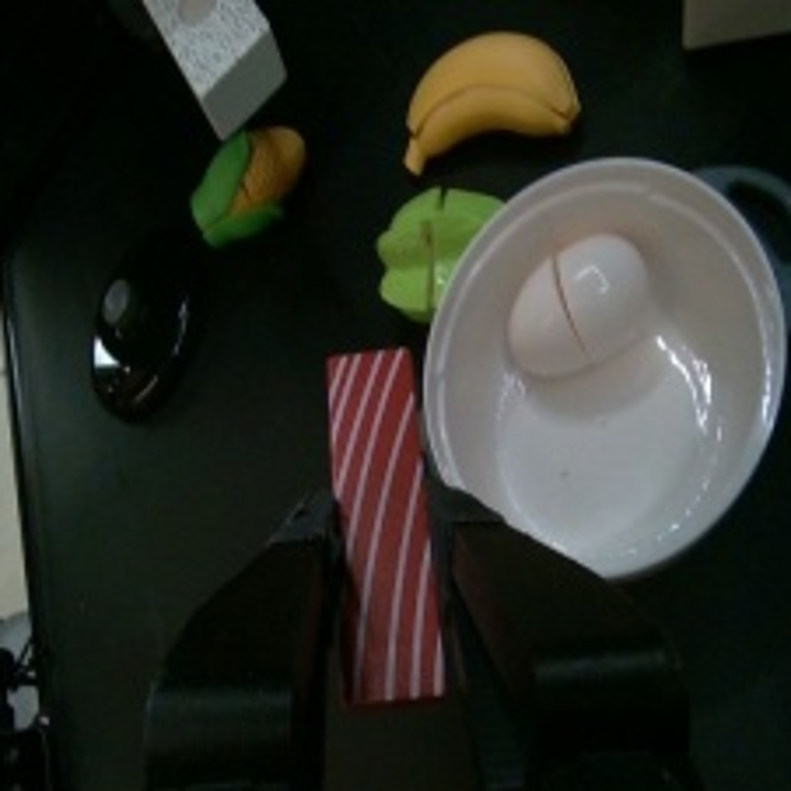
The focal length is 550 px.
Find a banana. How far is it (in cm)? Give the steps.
Pixel: (488, 89)
Endpoints: (406, 115), (568, 72)
Span in pixels = √((568 − 406)² + (115 − 72)²) = 168 px
Actual span ≈ 8.4 cm
Depth = focal length × actual span / span in pixels = 550 × 8.4 / 168 = 27.5 cm
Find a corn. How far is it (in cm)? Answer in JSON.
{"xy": [250, 180], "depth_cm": 34.6}
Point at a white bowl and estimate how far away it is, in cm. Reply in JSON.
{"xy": [645, 425], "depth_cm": 21.7}
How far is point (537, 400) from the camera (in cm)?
24.0
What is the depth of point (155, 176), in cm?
46.8
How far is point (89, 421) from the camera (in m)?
0.43
